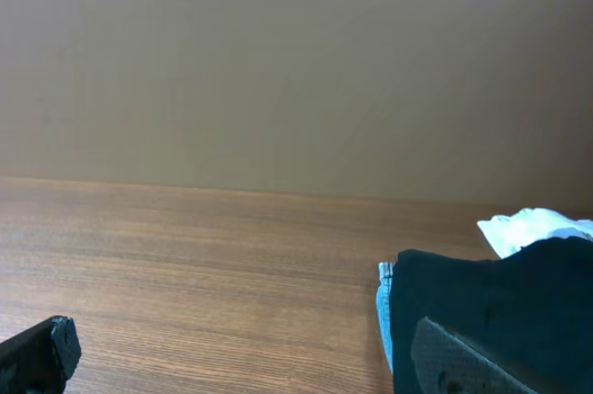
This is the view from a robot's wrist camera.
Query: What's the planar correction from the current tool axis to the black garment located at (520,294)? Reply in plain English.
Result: Move 27.7 centimetres right and 16.8 centimetres down.
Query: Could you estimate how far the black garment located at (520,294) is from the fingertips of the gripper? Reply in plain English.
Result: It's 39.5 centimetres.
